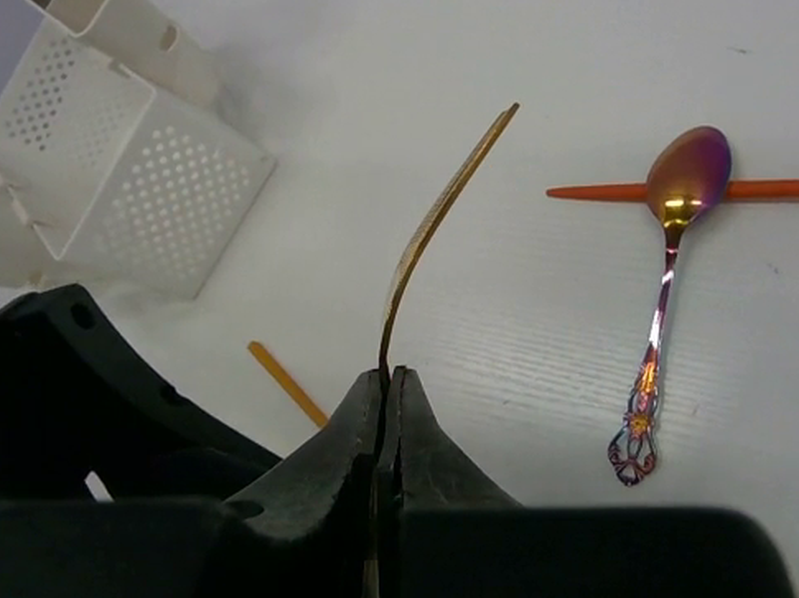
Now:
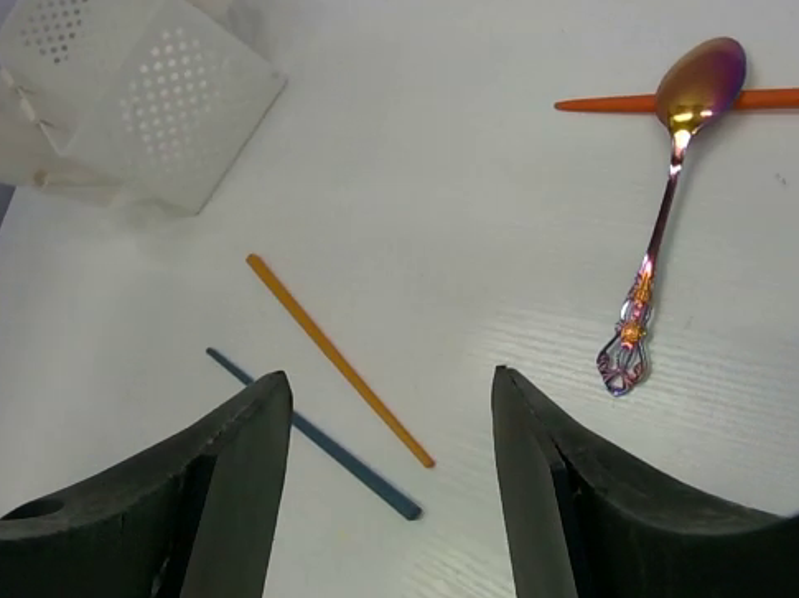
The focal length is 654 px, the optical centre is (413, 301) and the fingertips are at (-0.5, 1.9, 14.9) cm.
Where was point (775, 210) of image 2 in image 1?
[770, 300]
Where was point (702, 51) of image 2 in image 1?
[688, 140]
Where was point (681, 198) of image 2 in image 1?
[678, 287]
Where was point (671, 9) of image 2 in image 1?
[653, 95]
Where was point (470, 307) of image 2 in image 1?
[477, 396]
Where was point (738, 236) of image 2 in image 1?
[737, 326]
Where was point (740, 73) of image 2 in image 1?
[726, 164]
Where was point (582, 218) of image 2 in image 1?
[582, 307]
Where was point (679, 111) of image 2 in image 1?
[670, 200]
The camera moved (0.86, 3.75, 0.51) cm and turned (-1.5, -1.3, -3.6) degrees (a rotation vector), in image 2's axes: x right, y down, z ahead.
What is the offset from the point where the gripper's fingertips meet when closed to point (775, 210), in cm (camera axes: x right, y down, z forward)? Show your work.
Match in image 1: (770, 300)
Lens distortion: small
Corrected for the turn = (770, 300) rotated by (1.5, 1.3, 3.6) degrees = (789, 306)
Disparity in y = 306 - 210 = 96 px
Pixels from centre = 306 - 301 = 5 px
Depth = (focal length * move down - pixels from centre * move ahead) / disparity = (654 * 3.75 - 5 * 0.51) / 96 = (2452.5 - 2.55) / 96 = 2449.95 / 96 = 25.5 cm
Right of the camera ≈ 14.3 cm
Down from the camera ≈ -3.6 cm
From the fingertips = (right, down, depth) - fingertips = (14.3, -3.6, 25.5) - (-0.5, 1.9, 14.9) = (14.8, -5.5, 10.6) cm
Between the fingers? no
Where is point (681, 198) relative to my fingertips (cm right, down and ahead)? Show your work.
Match in image 1: (678, 287)
Lens distortion: small
Corrected for the turn = (678, 287) rotated by (1.5, 1.3, 3.6) degrees = (696, 287)
Disparity in y = 287 - 198 = 89 px
Pixels from centre = 287 - 301 = -14 px
Depth = (focal length * move down - pixels from centre * move ahead) / disparity = (654 * 3.75 - (-14) * 0.51) / 89 = (2452.5 - (-7.14)) / 89 = 2459.64 / 89 = 27.6 cm
Right of the camera = (x - centre x) * depth / focal length = (681 - 413) * 27.6 / 654 = 11.3 cm
Down from the camera = (y - centre y) * depth / focal length = (198 - 301) * 27.6 / 654 = -4.3 cm
From the fingertips = (right, down, depth) - fingertips = (11.3, -4.3, 27.6) - (-0.5, 1.9, 14.9) = (11.8, -6.2, 12.7) cm
Between the fingers? no
